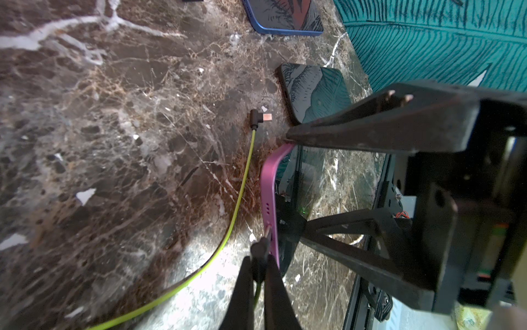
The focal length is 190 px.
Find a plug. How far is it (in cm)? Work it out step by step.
Position in the image: (258, 117)
Edge pixels: (249, 119), (272, 119)
Apparent size = 272 - 249 = 23 px
Real size: about 2.1 cm
Depth = focal length * real size / apparent size = 190 * 2.1 / 23 = 17.3 cm
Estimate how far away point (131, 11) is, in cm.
12.6
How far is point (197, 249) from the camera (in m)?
0.126
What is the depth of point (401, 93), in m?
0.098
